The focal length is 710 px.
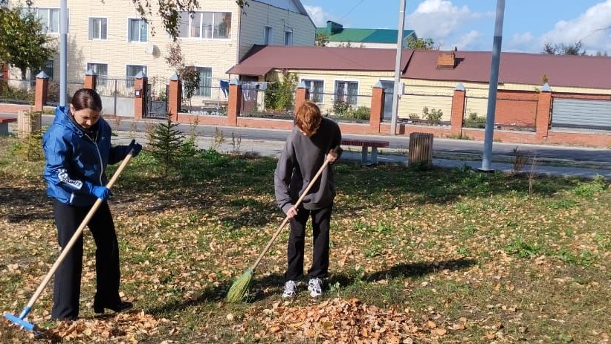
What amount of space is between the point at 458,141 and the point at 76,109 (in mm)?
23807

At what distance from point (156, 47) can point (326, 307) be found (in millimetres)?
38988

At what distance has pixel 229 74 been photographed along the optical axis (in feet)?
133

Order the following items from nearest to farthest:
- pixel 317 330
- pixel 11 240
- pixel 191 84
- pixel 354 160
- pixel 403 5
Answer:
1. pixel 317 330
2. pixel 11 240
3. pixel 354 160
4. pixel 403 5
5. pixel 191 84

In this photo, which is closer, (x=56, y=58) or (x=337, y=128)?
(x=337, y=128)

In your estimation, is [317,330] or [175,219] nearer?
[317,330]

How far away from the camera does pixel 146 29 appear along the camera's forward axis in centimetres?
4243

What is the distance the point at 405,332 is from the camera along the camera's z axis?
5239 millimetres

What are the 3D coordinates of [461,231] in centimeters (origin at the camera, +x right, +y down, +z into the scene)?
(195, 74, 882)

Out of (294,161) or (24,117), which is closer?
(294,161)

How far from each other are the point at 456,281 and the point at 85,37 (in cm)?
4161

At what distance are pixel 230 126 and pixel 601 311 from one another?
26.9 m

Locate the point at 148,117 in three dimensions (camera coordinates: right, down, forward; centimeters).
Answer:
(-756, -261, 3411)

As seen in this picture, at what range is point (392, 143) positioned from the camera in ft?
84.0

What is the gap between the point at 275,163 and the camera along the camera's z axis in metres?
15.1

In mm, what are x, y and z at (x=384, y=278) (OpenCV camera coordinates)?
(758, 1025, 6750)

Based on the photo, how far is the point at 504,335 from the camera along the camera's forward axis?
5.30 m

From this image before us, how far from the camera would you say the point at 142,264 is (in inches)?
280

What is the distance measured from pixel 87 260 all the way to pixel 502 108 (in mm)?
28779

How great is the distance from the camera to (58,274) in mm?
5161

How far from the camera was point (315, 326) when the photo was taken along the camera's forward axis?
17.1 ft

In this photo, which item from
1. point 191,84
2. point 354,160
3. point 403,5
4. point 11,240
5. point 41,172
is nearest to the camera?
point 11,240

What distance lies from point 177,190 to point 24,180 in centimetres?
280
